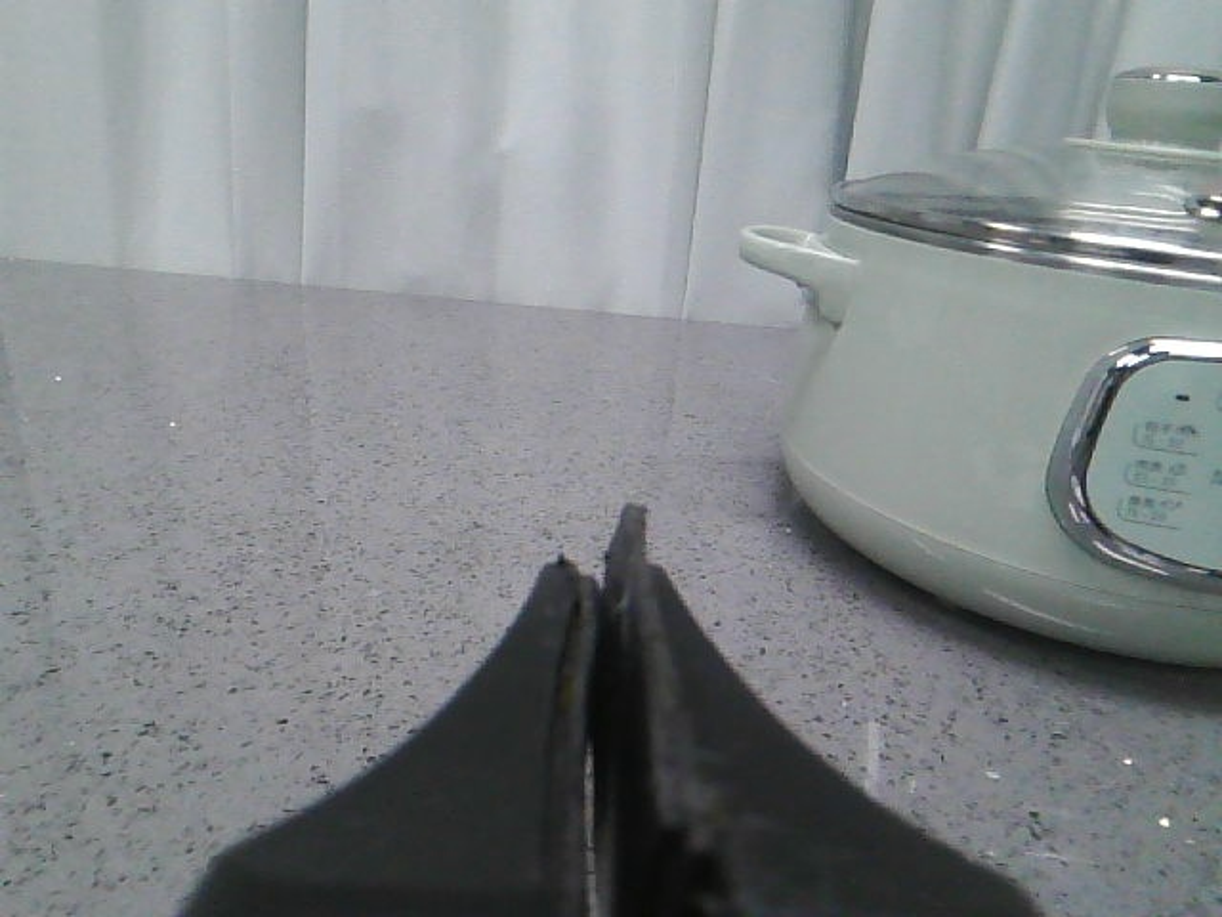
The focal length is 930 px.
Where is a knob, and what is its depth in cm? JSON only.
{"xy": [1165, 104], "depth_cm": 34.1}
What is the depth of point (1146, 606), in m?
0.289
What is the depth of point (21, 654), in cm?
27.5
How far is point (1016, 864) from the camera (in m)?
0.229
